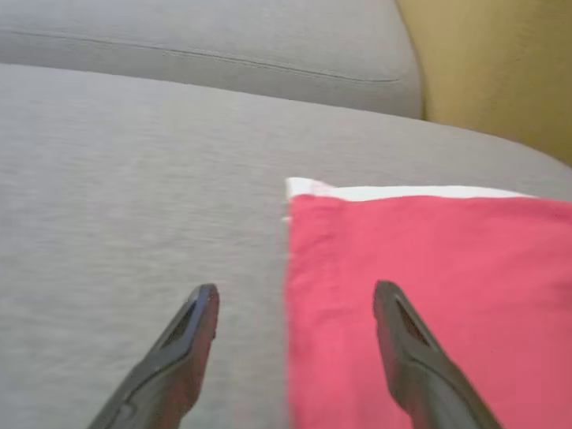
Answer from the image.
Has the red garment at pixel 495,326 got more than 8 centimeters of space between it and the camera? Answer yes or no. yes
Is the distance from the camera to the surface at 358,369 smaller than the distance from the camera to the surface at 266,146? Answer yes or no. yes
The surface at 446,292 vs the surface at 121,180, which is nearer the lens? surface at 446,292
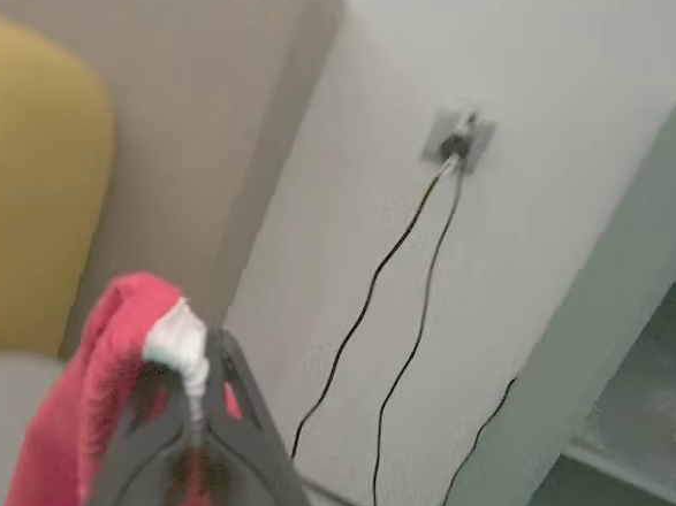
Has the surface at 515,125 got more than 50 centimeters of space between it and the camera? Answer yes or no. yes
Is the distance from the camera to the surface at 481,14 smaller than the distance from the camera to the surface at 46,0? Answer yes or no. no
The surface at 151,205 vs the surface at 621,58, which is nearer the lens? surface at 151,205
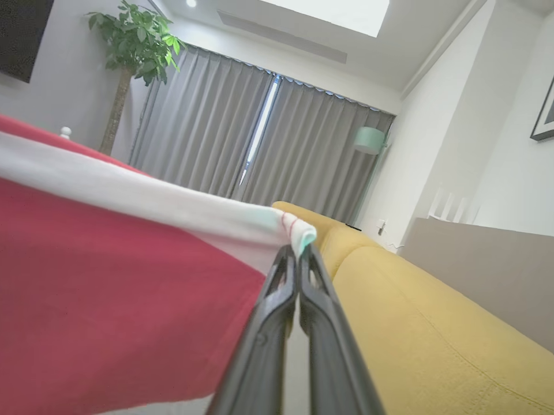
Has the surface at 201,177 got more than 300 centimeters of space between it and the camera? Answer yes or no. yes
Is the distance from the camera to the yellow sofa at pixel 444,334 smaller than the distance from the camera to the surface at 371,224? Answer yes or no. yes
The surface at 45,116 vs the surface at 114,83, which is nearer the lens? surface at 45,116
